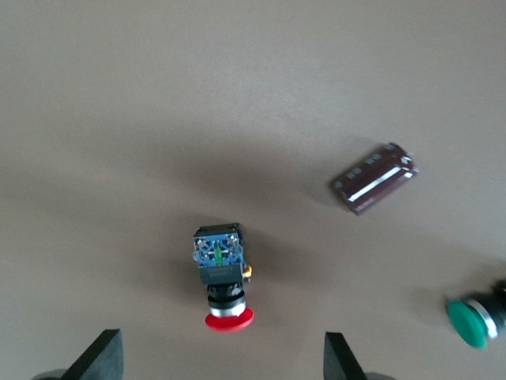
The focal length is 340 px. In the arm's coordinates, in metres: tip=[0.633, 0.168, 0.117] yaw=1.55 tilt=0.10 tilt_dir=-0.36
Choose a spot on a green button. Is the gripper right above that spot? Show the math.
Green button: pixel (486, 315)
Going straight down, the gripper lands at: (237, 269)
Error right in the image ≈ 0.189 m
Error up in the image ≈ -0.039 m
Image right, in the arm's axes = (cos(yaw), sin(yaw)) = (cos(1.55), sin(1.55)) = (0.021, 1.000)
Image up, in the arm's axes = (-sin(yaw), cos(yaw)) = (-1.000, 0.021)
Move = error right × image right + error up × image up = 0.189 × (0.021, 1.000) + (-0.039) × (-1.000, 0.021) = (0.043, 0.188) m
New position = tip + move = (0.633, 0.168) + (0.043, 0.188) = (0.676, 0.356) m
Distance to move = √(0.043² + 0.188²) = 0.193 m
Lined up (within 0.02 m)? 0.193 ≥ 0.02, so no
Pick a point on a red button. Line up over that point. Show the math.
Red button: pixel (223, 275)
Going straight down, the gripper lands at: (237, 269)
Error right in the image ≈ -0.010 m
Error up in the image ≈ -0.005 m
Image right, in the arm's axes = (cos(yaw), sin(yaw)) = (cos(1.55), sin(1.55)) = (0.021, 1.000)
Image up, in the arm's axes = (-sin(yaw), cos(yaw)) = (-1.000, 0.021)
Move = error right × image right + error up × image up = -0.010 × (0.021, 1.000) + (-0.005) × (-1.000, 0.021) = (0.005, -0.010) m
New position = tip + move = (0.633, 0.168) + (0.005, -0.010) = (0.638, 0.158) m
Distance to move = √(0.005² + (-0.010)²) = 0.011 m
Lined up already (within 0.02 m)? 0.011 < 0.02, so yes
